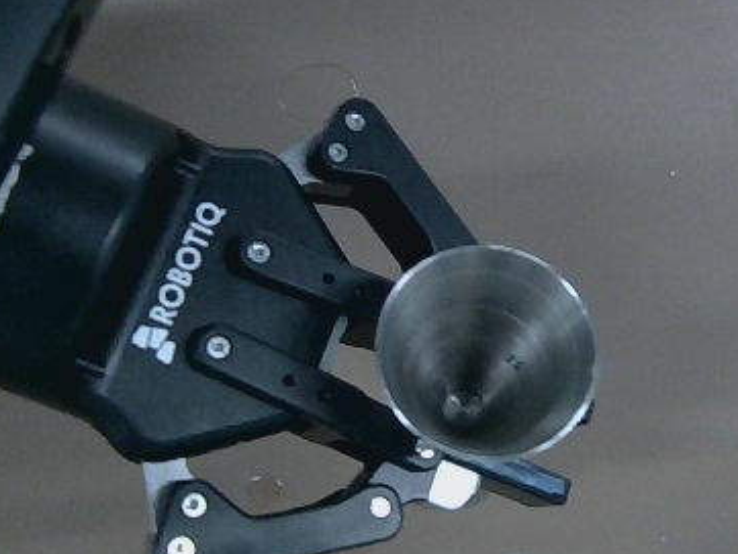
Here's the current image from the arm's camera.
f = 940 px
Compared with pixel 510,540, pixel 604,135 is farther from the lens by 104 millimeters.
Measured from the camera, pixel 387,174 is 249 millimeters away.
Pixel 683,324 has a depth from the camera of 420 millimeters.
